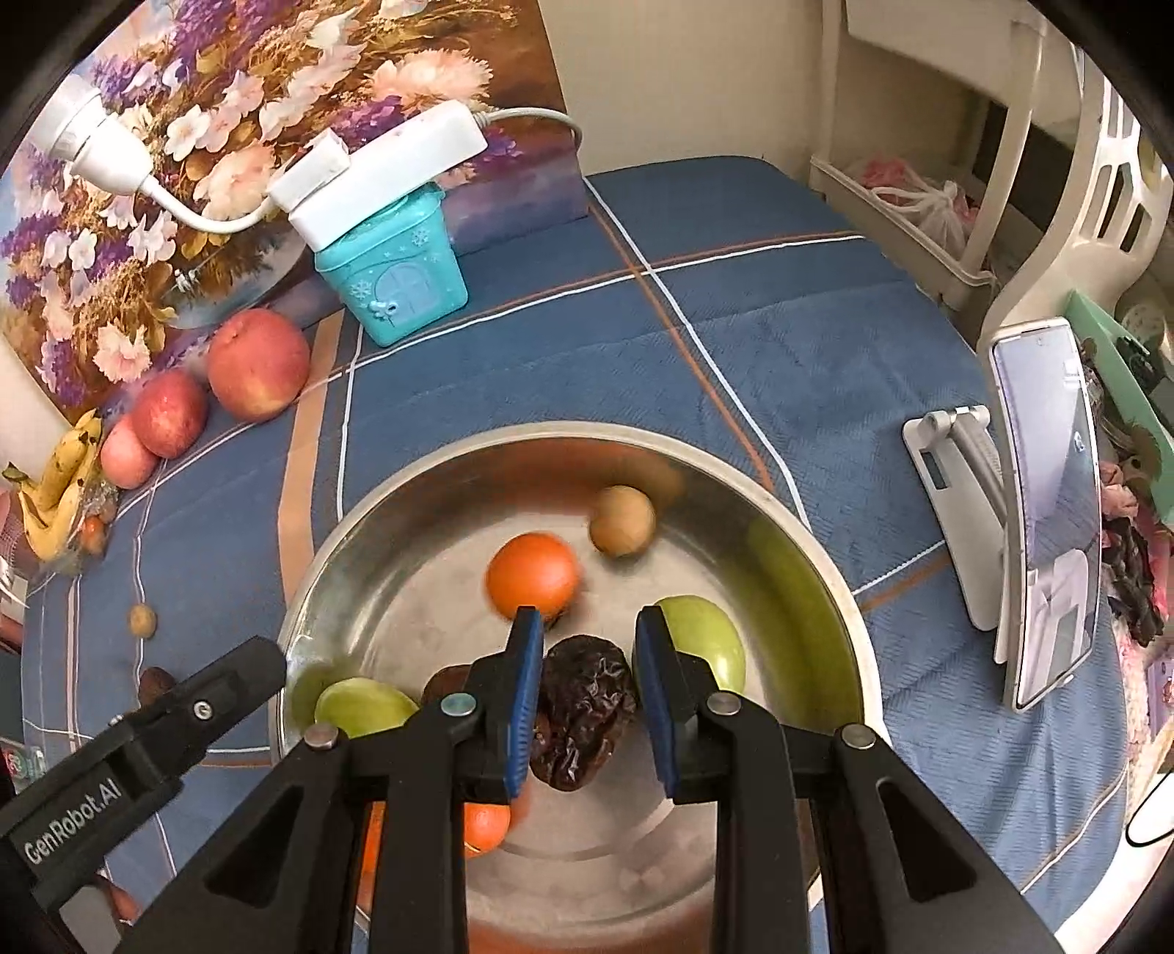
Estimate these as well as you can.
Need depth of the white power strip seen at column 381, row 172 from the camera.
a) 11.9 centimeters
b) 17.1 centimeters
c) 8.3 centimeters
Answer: b)
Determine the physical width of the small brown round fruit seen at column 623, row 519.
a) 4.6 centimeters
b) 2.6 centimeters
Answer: b)
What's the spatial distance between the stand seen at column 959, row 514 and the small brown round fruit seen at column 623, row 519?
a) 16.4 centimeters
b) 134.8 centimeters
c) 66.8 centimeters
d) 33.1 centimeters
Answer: a)
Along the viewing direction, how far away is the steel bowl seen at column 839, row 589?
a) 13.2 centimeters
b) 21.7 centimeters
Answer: a)
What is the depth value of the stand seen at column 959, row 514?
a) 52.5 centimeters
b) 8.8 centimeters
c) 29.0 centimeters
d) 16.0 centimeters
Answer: d)
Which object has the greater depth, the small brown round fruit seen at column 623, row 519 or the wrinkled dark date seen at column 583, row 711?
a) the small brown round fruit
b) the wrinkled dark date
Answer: a)
